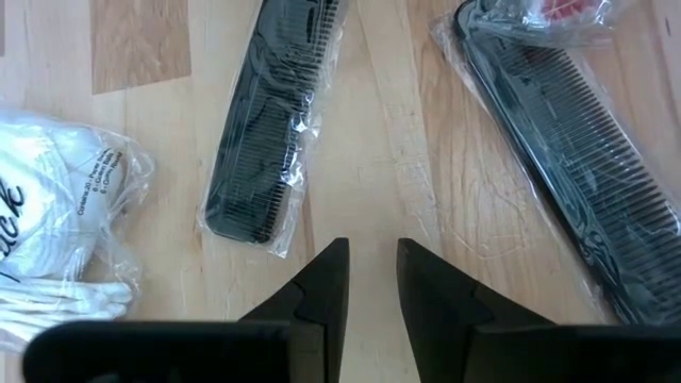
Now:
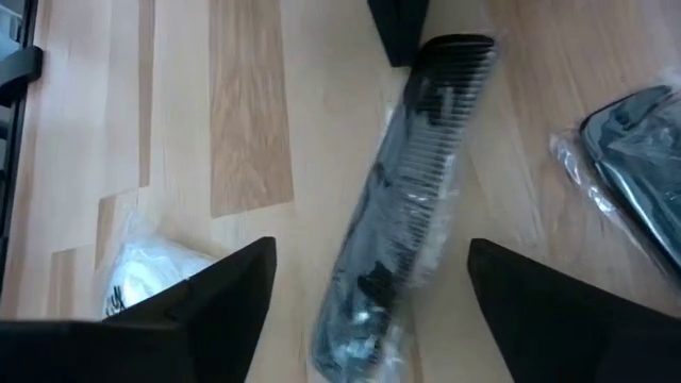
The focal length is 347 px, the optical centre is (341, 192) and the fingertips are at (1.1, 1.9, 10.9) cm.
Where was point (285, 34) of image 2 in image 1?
out of view
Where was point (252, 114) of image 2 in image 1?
out of view
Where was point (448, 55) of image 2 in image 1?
out of view
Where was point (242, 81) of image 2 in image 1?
out of view
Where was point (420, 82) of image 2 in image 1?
out of view
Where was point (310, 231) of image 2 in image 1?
[208, 106]
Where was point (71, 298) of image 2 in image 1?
out of view
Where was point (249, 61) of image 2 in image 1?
out of view
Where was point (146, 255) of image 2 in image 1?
[9, 124]
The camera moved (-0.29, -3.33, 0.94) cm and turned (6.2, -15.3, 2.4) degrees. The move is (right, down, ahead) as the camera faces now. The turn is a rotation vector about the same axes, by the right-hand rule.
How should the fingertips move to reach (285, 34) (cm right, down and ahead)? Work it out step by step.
Same point in image 1: out of view, so can't triangulate
Estimated depth ≈ 16.3 cm
Right of the camera = (x - centre x) · depth / focal length = (285 - 341) · 16.3 / 347 = -2.6 cm
Down from the camera = (y - centre y) · depth / focal length = (34 - 192) · 16.3 / 347 = -7.4 cm
Offset = (right, down, depth) - fingertips = (-2.6, -7.4, 16.3) - (1.1, 1.9, 10.9) = (-3.7, -9.3, 5.4) cm
Between the fingers? no
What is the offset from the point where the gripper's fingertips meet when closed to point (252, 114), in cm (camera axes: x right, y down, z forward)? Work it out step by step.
Same point in image 1: out of view, so can't triangulate
Estimated depth ≈ 16.3 cm
Right of the camera = (x - centre x) · depth / focal length = (252 - 341) · 16.3 / 347 = -4.2 cm
Down from the camera = (y - centre y) · depth / focal length = (114 - 192) · 16.3 / 347 = -3.7 cm
Offset = (right, down, depth) - fingertips = (-4.2, -3.7, 16.3) - (1.1, 1.9, 10.9) = (-5.3, -5.6, 5.4) cm
Between the fingers? no
